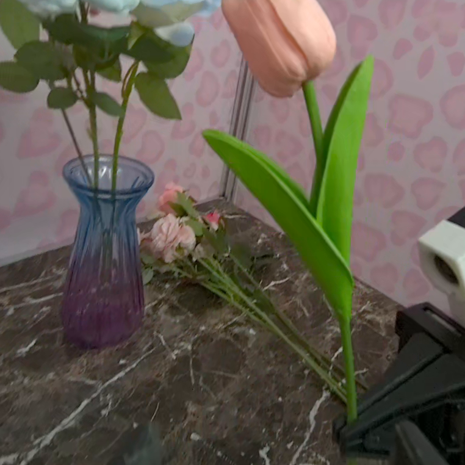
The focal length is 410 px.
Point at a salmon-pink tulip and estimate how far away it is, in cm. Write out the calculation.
Pixel: (277, 20)
Opposite edges: (244, 55), (318, 4)
Size in the image = sqrt((318 - 244)^2 + (55 - 4)^2) = 90 px
Physical size ≈ 3.2 cm
Distance = focal length * physical size / size in the image = 410 * 3.2 / 90 = 14.6 cm
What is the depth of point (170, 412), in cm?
48.3
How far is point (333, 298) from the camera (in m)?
0.195
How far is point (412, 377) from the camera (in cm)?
23.2
